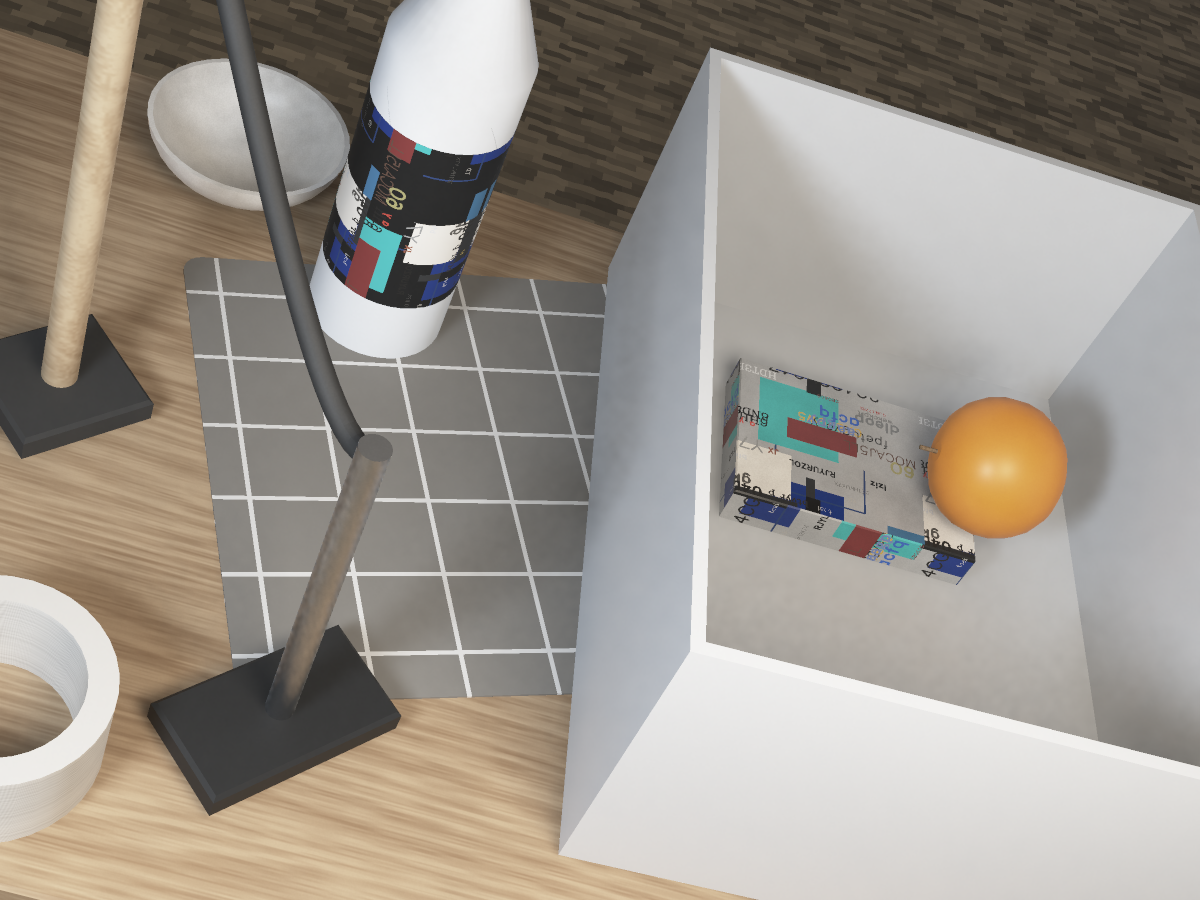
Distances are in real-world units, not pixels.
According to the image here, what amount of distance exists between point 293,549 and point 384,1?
1.79 m

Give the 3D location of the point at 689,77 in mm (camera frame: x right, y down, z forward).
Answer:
(131, -546, 2663)

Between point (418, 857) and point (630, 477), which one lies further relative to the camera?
point (630, 477)

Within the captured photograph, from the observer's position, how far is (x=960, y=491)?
0.97m

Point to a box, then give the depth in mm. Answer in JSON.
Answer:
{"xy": [835, 472], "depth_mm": 1009}

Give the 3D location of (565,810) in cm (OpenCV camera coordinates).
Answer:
(-1.6, 16.6, 83.8)

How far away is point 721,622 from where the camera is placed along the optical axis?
3.101ft

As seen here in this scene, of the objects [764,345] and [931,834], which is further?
[764,345]

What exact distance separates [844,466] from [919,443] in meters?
0.06

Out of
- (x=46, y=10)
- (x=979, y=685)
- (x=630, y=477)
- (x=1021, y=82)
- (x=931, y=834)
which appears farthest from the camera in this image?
(x=1021, y=82)

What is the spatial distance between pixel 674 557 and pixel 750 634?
0.625 feet

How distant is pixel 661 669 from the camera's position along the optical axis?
0.74 metres

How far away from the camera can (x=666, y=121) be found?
2576 mm

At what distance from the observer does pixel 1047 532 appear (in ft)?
3.51

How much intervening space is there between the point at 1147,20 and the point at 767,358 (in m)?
2.42

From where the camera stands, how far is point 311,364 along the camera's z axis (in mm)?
690

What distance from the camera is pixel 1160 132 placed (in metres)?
3.00

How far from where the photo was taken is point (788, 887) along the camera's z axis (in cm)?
83.9
